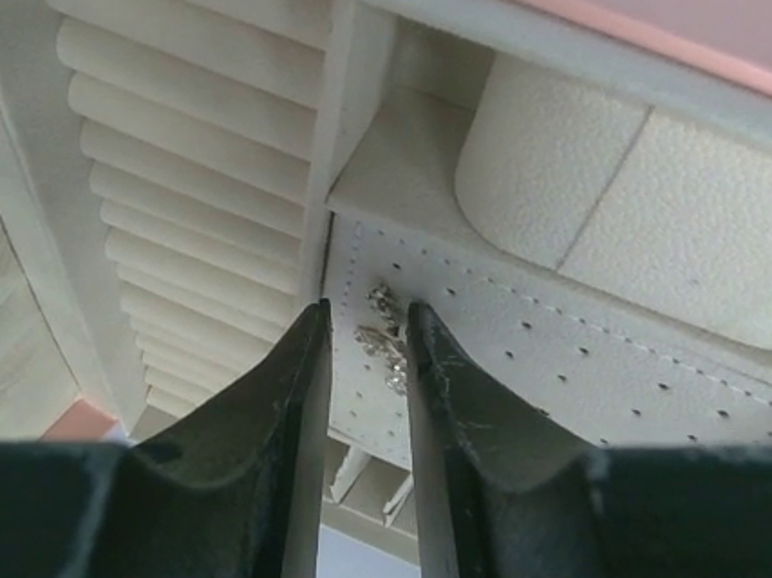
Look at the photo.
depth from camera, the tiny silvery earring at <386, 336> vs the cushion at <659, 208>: farther
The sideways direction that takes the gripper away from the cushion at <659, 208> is left.
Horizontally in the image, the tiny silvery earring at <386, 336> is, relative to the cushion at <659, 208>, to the left.
